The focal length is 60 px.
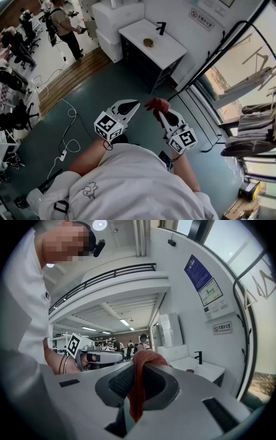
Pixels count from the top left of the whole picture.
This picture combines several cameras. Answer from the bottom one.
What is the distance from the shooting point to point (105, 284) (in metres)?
1.384

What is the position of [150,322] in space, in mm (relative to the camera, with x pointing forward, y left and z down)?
(4416, -885, -455)

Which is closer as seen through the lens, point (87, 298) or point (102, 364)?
point (102, 364)

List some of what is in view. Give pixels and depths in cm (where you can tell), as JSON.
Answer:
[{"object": "cloth", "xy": [139, 388], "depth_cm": 8.8}, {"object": "bowl", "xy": [189, 370]}]

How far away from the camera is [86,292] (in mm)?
1421

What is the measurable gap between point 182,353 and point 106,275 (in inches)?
118.86

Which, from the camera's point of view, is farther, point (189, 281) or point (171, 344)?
point (171, 344)

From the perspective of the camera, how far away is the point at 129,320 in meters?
3.522

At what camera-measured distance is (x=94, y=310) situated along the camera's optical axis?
2402 mm

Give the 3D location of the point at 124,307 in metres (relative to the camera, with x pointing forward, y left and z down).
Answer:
(2.648, 0.565, -0.916)

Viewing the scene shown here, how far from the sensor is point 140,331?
15.818 feet

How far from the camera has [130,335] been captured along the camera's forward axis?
15.814 ft

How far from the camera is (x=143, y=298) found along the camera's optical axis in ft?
7.310

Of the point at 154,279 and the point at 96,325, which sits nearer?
the point at 154,279

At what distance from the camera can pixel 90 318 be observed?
3027 mm

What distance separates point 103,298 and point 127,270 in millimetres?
1222

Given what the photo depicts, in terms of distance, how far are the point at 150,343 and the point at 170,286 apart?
3.919m

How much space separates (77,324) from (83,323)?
720mm
